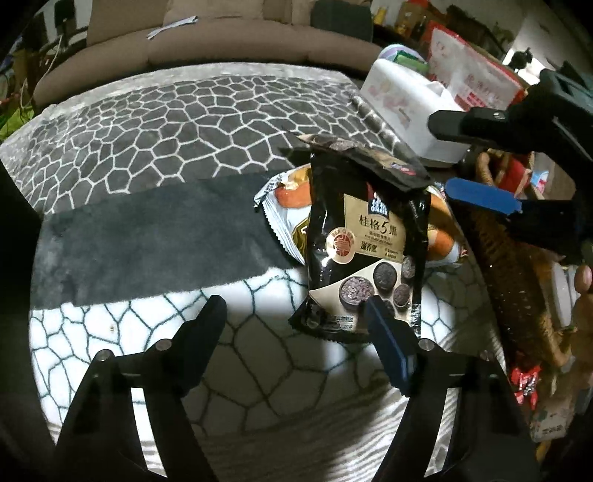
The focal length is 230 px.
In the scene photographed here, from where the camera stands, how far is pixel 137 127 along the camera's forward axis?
0.197 m

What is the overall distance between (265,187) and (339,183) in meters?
0.054

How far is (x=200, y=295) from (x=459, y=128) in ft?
0.568

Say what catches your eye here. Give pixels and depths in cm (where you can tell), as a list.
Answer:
- wicker basket (519, 267)
- black cookie packet (367, 252): 13.2 cm
- red box (474, 71)
- white tissue box (411, 108): 22.5 cm
- beige sofa (222, 41)

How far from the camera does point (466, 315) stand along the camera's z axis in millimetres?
167

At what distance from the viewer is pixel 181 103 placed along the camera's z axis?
23.2cm

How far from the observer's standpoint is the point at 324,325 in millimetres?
118

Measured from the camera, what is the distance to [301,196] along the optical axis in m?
0.143

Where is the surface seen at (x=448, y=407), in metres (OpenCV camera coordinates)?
(0.128, 0.140, 0.119)

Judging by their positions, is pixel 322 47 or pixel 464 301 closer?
pixel 464 301

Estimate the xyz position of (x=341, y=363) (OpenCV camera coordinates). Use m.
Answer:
(0.029, 0.079, 0.130)

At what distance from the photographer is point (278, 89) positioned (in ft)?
0.948

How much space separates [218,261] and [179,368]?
0.296 feet

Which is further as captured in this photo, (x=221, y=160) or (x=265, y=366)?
(x=221, y=160)

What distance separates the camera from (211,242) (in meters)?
0.152

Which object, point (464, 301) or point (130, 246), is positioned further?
point (464, 301)

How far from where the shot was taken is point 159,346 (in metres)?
0.067

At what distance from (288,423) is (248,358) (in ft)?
0.160
